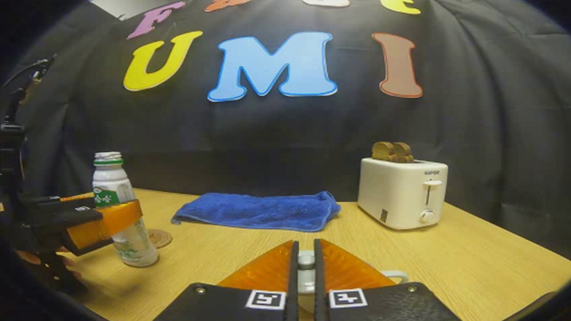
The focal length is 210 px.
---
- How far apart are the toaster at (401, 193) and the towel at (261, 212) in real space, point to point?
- About 11.1 inches
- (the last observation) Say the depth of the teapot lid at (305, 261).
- About 4.4 inches
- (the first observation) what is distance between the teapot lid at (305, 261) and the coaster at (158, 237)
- About 12.2 inches
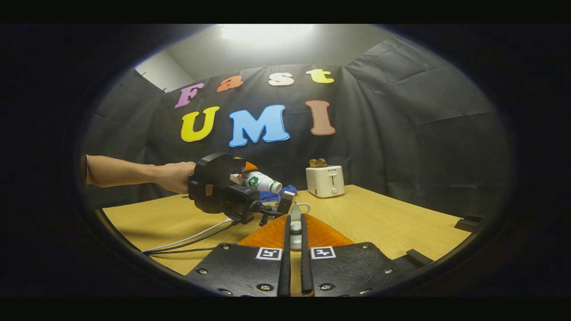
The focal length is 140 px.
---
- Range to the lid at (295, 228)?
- About 4.6 inches
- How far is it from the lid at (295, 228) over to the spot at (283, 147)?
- About 25.8 inches
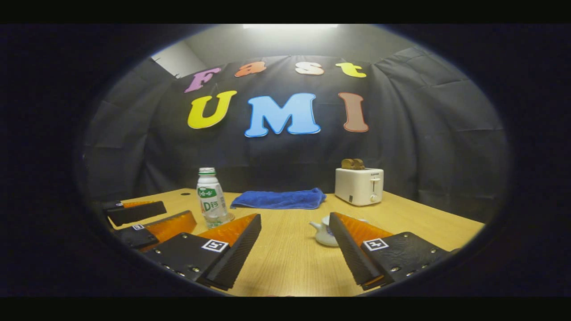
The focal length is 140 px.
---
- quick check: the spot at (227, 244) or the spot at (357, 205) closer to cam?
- The spot at (227, 244)
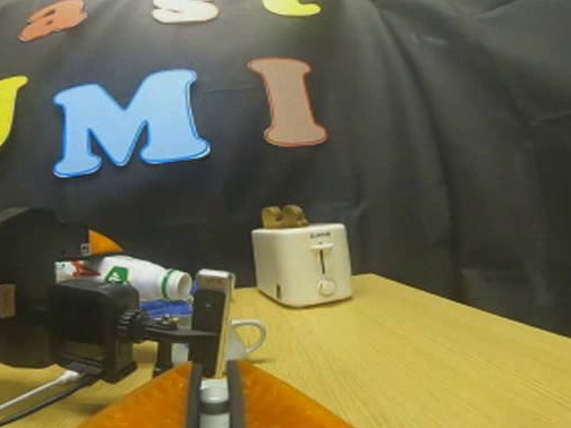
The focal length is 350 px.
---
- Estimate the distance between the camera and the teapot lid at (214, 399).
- About 4.1 inches
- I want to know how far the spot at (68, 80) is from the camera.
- About 25.8 inches
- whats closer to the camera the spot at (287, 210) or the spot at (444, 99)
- The spot at (287, 210)
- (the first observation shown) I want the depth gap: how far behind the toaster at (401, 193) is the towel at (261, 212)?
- About 3.3 inches
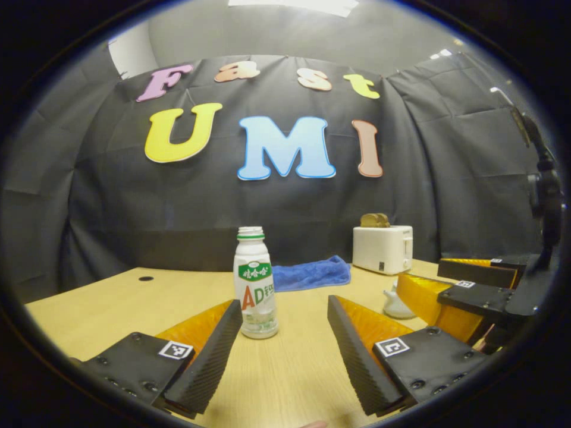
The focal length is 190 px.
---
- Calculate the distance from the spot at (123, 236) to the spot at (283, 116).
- About 37.0 inches
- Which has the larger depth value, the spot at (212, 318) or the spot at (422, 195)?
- The spot at (422, 195)
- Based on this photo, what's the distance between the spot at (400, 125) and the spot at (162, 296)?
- About 54.8 inches
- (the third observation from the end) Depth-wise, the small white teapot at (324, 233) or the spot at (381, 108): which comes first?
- The small white teapot at (324, 233)
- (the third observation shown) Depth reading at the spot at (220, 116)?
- About 23.9 inches
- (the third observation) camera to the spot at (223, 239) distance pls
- About 3.3 inches
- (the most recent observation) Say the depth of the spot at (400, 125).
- About 33.4 inches
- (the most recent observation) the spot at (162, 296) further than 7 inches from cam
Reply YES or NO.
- YES
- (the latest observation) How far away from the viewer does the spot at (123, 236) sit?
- About 24.6 inches
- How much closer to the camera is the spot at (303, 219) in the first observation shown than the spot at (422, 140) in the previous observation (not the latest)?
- 15.0 inches
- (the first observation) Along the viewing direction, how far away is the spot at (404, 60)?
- About 18.8 inches
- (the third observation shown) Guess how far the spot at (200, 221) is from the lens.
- About 12.3 inches
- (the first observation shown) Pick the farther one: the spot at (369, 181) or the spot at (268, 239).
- The spot at (369, 181)
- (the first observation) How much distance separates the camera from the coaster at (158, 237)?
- About 11.3 inches
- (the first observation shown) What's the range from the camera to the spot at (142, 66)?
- About 20.6 inches
